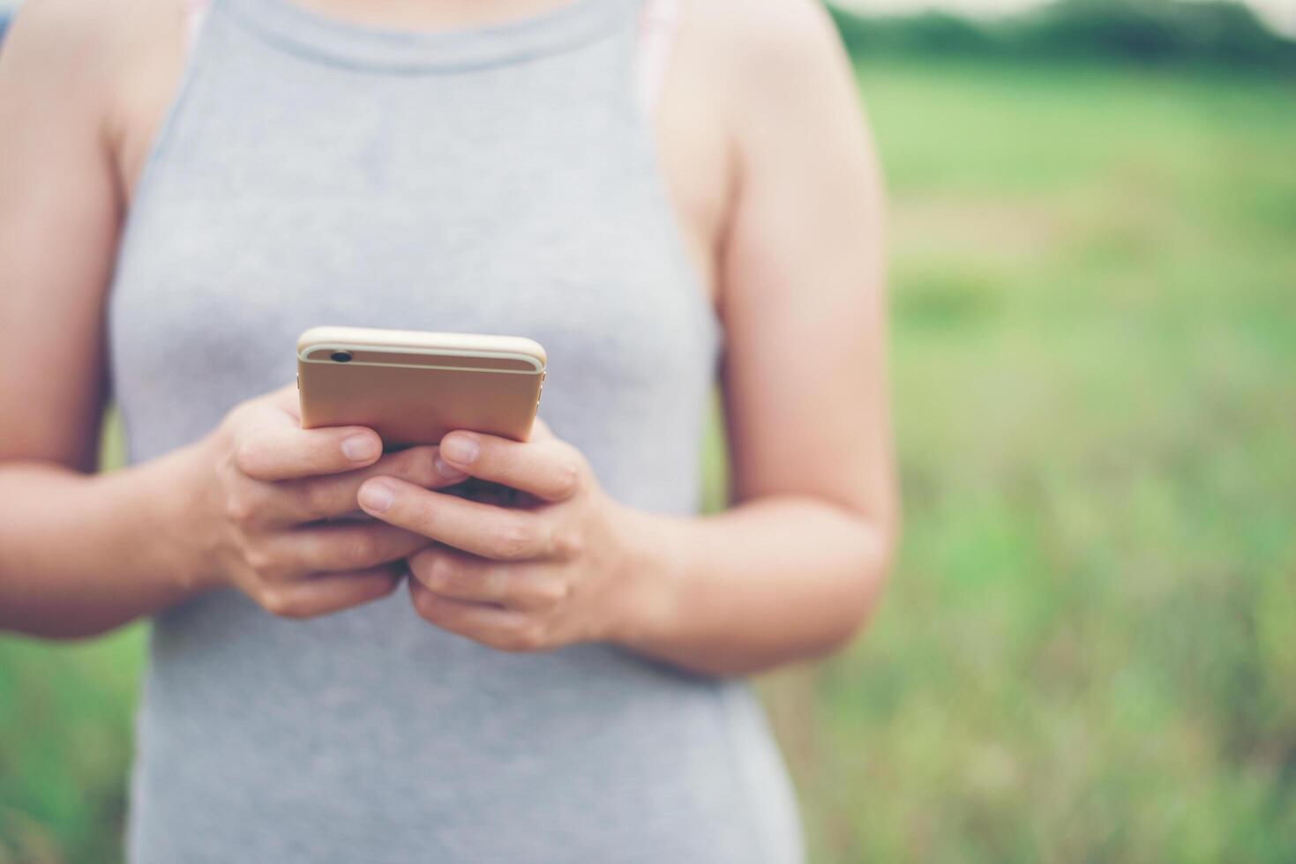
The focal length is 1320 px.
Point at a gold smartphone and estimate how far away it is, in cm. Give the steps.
Pixel: (419, 383)
Endpoints: (297, 378), (541, 389)
Span in pixels = sqrt((541 - 297)^2 + (389 - 378)^2) = 244 px
True span: about 7.0 cm
Depth = focal length * true span / span in pixels = 1320 * 7.0 / 244 = 37.9 cm
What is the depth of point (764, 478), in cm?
54.3
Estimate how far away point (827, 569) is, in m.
0.531
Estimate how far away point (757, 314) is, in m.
0.517
